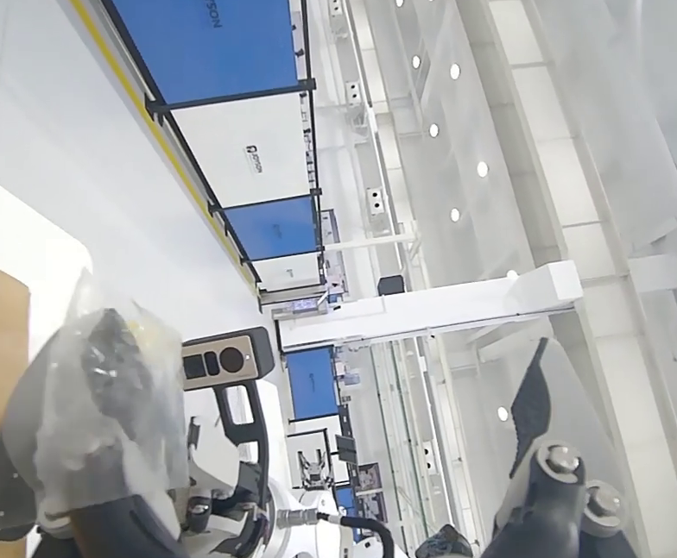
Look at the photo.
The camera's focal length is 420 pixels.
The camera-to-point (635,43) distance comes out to 4.20m.
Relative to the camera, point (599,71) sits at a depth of 4.66m.
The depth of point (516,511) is 0.07m.
